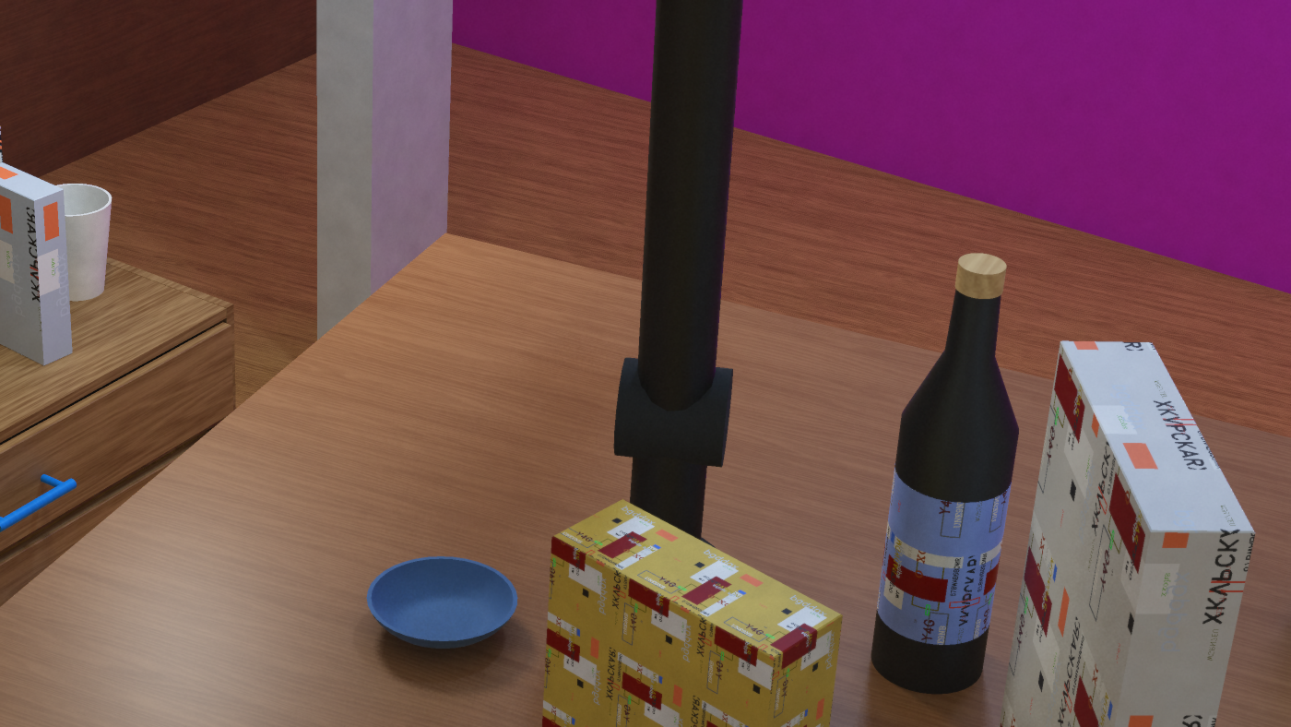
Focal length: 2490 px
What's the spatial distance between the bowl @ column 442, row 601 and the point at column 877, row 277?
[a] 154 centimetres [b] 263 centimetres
b
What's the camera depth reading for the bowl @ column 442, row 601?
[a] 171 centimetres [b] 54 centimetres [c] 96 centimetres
a
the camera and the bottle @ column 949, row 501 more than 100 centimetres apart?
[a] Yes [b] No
a
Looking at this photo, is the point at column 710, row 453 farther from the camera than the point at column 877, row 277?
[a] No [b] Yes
a
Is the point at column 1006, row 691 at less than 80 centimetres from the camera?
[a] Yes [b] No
b
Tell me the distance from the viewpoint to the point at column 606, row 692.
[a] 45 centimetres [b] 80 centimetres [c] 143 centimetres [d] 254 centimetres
c
